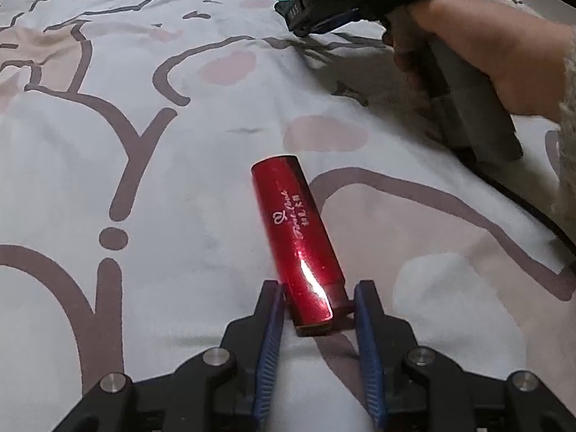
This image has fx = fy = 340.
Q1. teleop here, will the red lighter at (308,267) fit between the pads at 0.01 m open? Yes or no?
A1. No.

